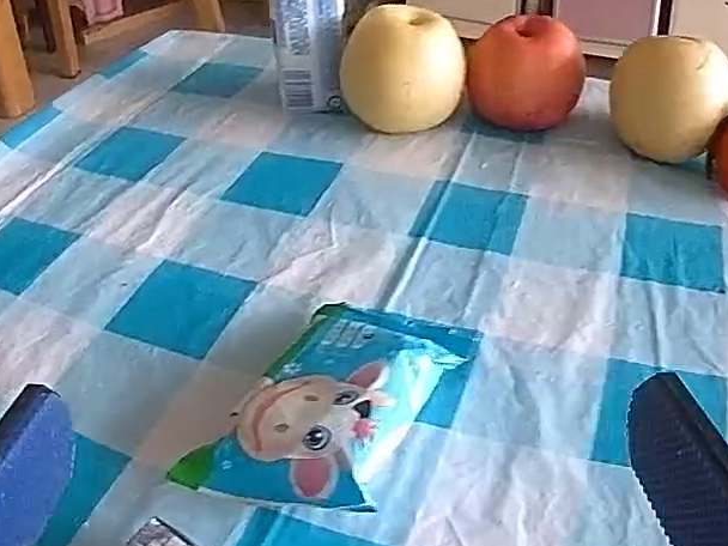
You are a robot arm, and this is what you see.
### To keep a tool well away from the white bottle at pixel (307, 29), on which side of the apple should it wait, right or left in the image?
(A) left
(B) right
B

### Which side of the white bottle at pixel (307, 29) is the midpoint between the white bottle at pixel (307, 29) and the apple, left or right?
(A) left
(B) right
B

